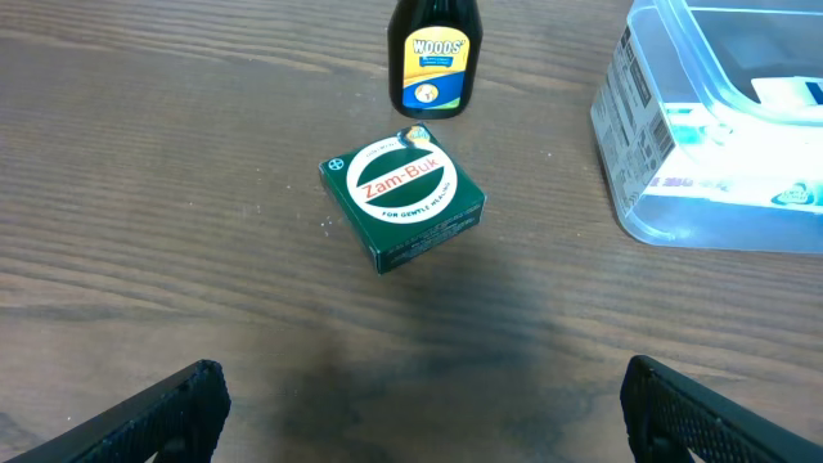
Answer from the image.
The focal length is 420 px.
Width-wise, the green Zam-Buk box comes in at 0.063 metres.
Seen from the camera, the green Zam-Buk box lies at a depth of 0.209 metres.
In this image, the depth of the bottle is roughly 0.219 metres.
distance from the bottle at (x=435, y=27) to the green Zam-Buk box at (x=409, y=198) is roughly 0.092 metres
